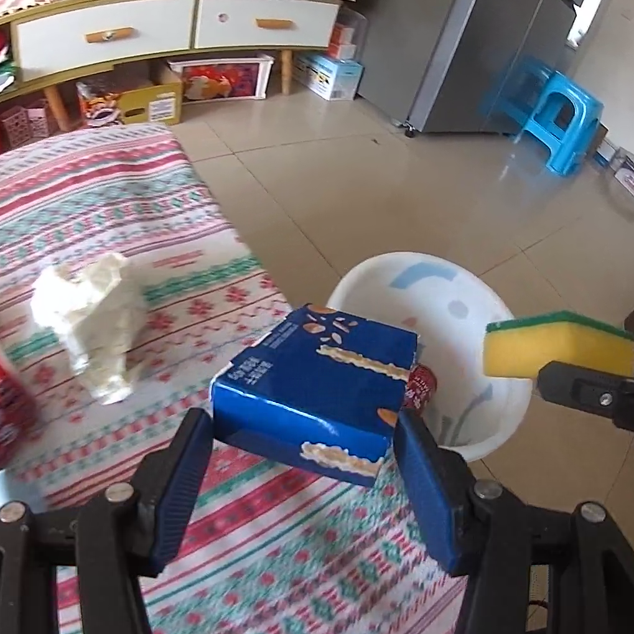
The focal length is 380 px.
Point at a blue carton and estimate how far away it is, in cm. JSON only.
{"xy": [318, 390], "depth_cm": 11.6}
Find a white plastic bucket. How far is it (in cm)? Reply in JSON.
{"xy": [505, 402], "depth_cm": 29.8}
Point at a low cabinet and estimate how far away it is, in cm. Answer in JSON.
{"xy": [132, 35], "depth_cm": 70.5}
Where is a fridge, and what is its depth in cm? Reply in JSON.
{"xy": [493, 29], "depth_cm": 85.2}
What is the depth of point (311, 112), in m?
1.139
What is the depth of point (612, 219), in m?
1.378
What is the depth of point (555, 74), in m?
1.231
